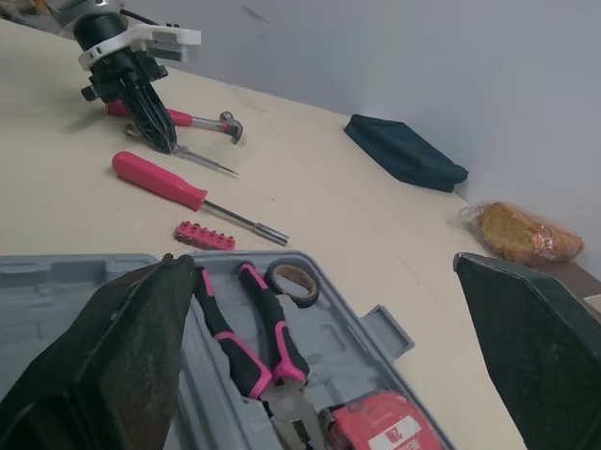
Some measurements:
> camera to the spot at pixel x=284, y=238 longer than camera to the spot at pixel x=299, y=347?
(a) No
(b) Yes
b
> What's the range from the camera to the spot at pixel x=145, y=328?
(a) 25 mm
(b) 41 mm
(c) 67 mm
c
> How far from the spot at pixel x=299, y=347 is the spot at pixel x=243, y=269?
(a) 69 mm
(b) 34 mm
(c) 290 mm
(d) 141 mm
a
> How far into the scene is the spot at pixel x=170, y=350, counting from the camera?
(a) 13 mm
(b) 44 mm
(c) 79 mm
(d) 24 mm
c
> Please tell me the depth of the spot at pixel x=235, y=397 as seen from the camera.
(a) 92 mm
(b) 43 mm
(c) 194 mm
c
